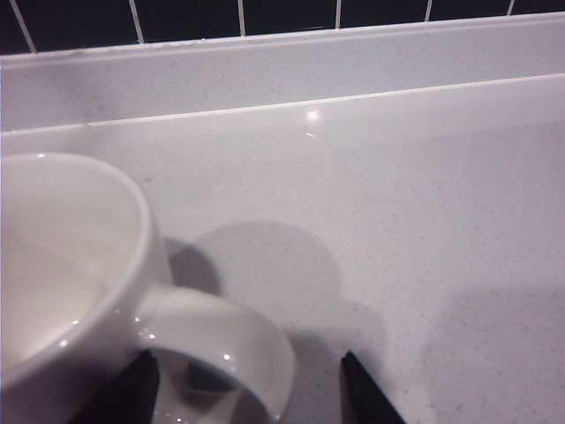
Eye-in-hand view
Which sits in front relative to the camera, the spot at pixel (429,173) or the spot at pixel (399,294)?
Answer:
spot at pixel (399,294)
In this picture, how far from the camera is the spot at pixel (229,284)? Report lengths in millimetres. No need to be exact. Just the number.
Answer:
205
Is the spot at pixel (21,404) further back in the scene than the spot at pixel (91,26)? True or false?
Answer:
false
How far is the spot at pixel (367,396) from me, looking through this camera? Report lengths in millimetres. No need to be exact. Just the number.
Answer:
81
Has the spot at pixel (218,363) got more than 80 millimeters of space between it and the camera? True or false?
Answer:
true
